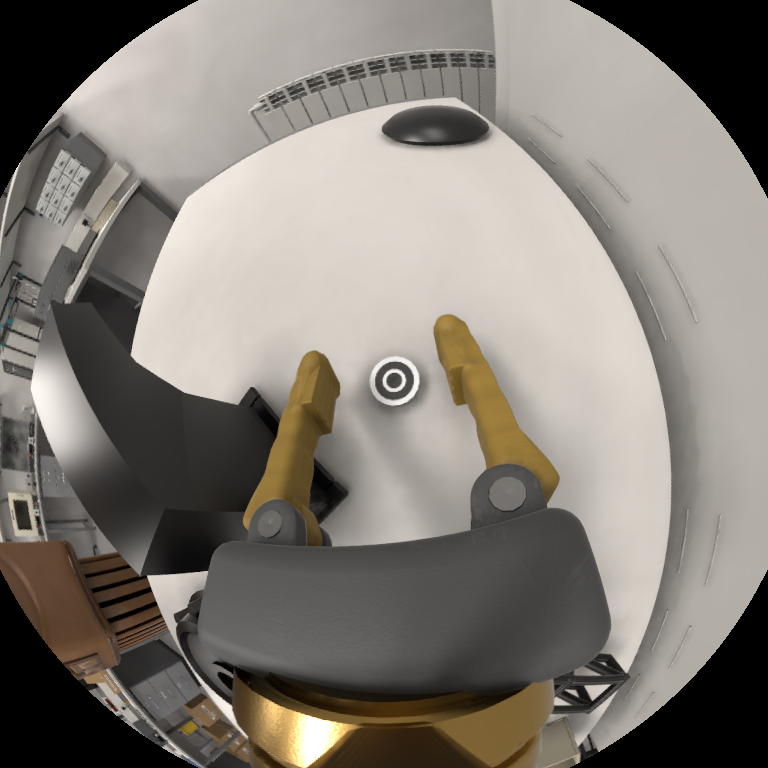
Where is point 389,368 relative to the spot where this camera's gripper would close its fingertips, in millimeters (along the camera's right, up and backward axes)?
(4, -5, -21)

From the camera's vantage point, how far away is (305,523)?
65mm

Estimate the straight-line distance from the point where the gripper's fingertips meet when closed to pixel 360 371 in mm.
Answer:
38

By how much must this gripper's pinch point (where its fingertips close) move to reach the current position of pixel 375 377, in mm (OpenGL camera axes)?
(-5, -10, -21)

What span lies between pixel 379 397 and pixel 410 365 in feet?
0.087

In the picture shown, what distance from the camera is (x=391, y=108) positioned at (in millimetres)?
264

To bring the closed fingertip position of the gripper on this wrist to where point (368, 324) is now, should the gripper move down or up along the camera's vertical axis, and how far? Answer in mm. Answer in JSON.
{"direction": "up", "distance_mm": 27}

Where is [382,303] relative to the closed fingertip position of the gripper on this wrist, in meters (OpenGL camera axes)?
(-0.001, 0.043, -0.041)

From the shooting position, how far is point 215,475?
88mm

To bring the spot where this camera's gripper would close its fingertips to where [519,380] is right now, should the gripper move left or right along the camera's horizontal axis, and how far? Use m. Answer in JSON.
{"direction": "right", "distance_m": 0.085}

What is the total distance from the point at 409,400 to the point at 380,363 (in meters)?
0.029

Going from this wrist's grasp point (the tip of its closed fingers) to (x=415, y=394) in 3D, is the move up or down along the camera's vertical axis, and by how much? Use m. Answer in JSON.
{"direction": "down", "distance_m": 0.020}

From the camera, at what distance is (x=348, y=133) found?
0.843 feet

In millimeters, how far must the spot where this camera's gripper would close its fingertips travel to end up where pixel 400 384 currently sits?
32

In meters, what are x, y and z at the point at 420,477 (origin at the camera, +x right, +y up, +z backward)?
(0.022, -0.056, -0.147)

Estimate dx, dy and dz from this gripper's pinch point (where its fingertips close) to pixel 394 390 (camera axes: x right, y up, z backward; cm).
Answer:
(0.6, -1.8, -1.6)

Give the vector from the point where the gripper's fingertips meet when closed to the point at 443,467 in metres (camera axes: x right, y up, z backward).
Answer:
(0.036, -0.064, -0.011)

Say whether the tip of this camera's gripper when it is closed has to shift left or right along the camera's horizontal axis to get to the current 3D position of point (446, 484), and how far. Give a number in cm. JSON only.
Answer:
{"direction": "right", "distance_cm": 3.8}

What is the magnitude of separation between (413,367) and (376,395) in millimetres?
28

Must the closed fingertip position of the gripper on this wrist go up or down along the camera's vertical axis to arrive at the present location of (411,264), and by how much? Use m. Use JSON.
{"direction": "up", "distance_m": 0.076}
